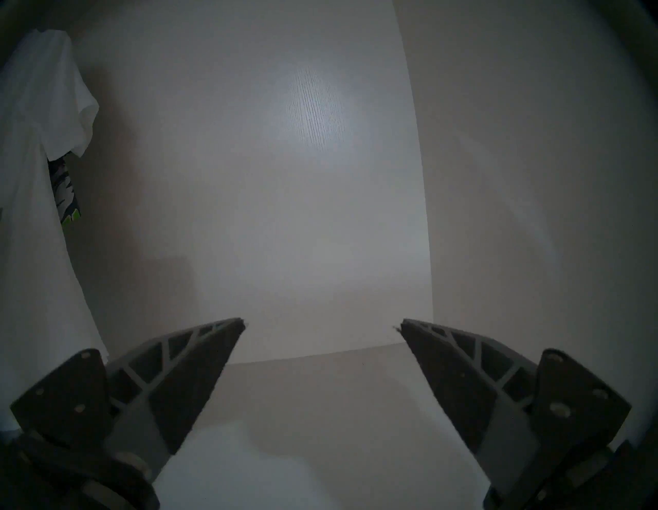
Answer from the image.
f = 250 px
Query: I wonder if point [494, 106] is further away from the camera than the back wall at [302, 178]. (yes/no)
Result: No.
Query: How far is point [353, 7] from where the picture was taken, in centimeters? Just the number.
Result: 39.1
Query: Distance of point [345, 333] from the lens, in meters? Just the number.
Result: 0.558
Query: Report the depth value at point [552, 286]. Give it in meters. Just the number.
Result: 0.206
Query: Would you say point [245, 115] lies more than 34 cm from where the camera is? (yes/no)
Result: Yes.
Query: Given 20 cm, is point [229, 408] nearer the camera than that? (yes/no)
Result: No.
